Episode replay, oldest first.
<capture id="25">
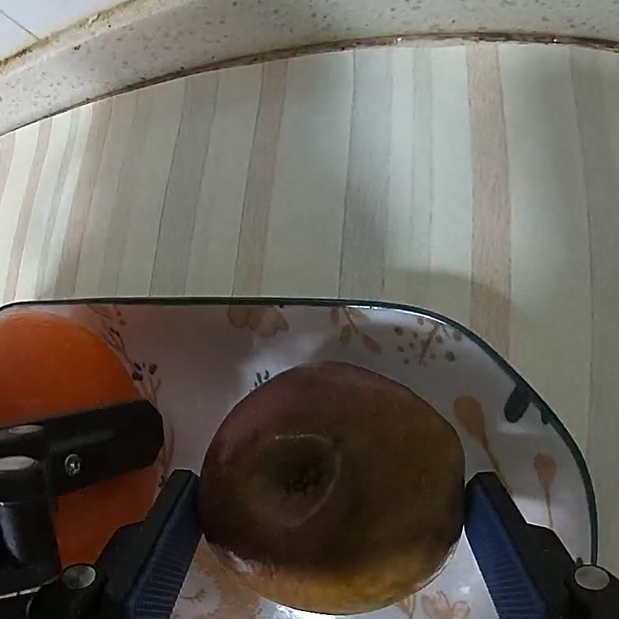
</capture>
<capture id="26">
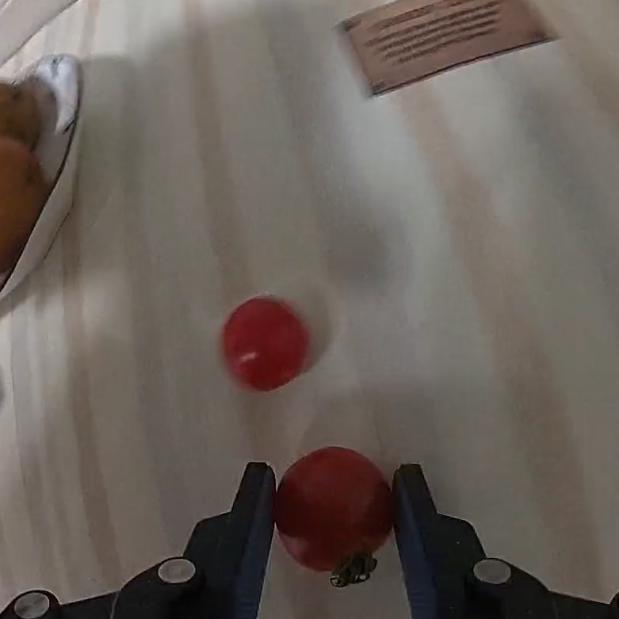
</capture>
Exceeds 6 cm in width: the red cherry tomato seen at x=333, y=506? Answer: No.
